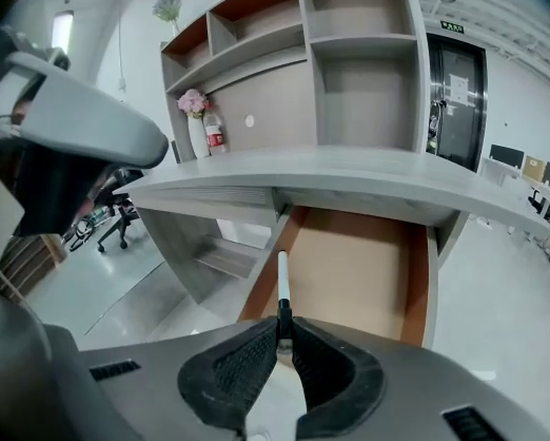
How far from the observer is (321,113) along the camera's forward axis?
390 mm

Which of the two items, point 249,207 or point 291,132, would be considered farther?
point 291,132

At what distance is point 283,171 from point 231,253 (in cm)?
67.9

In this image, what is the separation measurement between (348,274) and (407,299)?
3.08 inches

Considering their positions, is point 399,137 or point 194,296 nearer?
point 399,137

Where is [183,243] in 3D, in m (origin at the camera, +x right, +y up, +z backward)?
(-0.447, -0.103, -0.720)

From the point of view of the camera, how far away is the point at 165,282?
0.75 meters

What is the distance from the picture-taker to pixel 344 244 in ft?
0.68

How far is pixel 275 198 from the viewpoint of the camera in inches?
7.80

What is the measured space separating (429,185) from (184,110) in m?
0.84

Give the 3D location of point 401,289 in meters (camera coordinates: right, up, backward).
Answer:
(0.152, -0.080, -0.147)

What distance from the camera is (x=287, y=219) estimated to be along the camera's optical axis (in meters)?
0.20

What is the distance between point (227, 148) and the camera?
70.6 cm

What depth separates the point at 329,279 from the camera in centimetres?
18.8

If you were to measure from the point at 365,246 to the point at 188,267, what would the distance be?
0.83 meters

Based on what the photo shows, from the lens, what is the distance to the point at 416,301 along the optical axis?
0.12 m

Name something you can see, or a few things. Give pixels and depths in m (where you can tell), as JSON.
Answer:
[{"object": "pen", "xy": [281, 282]}, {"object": "drawer", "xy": [366, 268], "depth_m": 0.178}]

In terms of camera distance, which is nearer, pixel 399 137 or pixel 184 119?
pixel 399 137
